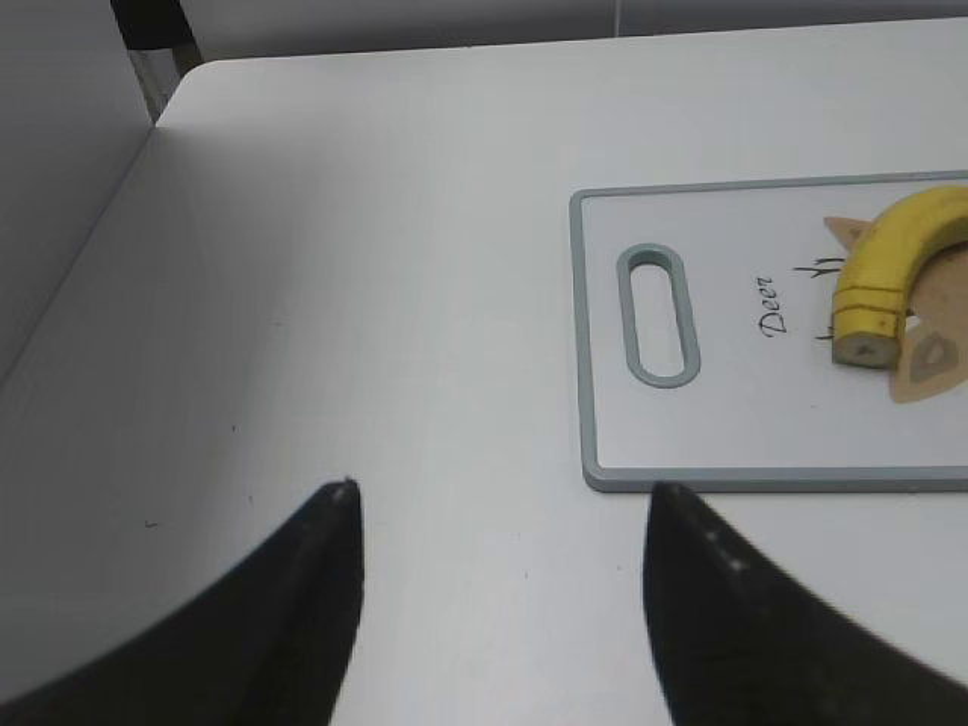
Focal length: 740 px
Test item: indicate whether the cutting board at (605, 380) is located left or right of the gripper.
right
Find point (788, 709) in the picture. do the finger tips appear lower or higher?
higher
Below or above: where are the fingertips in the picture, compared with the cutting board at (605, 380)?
below
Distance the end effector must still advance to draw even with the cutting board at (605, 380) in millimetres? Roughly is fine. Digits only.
277
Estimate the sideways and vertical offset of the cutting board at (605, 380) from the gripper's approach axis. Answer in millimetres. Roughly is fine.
right by 61; down by 94
